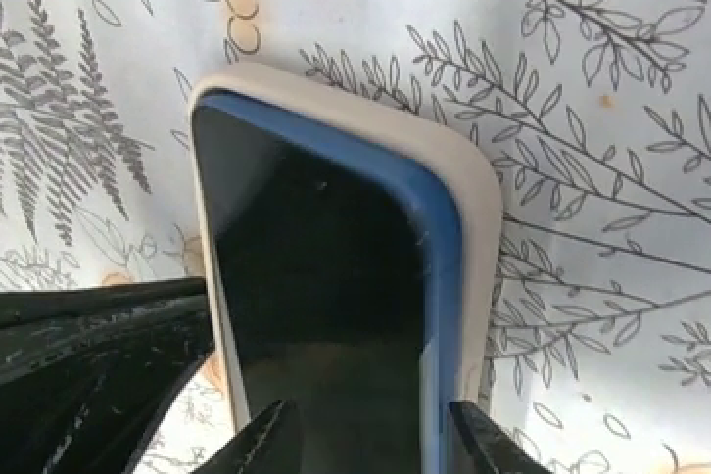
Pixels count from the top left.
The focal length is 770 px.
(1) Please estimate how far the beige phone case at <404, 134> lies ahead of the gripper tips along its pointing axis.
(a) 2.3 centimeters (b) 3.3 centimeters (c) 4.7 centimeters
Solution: b
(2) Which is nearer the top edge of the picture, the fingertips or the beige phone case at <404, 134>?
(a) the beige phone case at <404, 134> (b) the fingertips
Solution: a
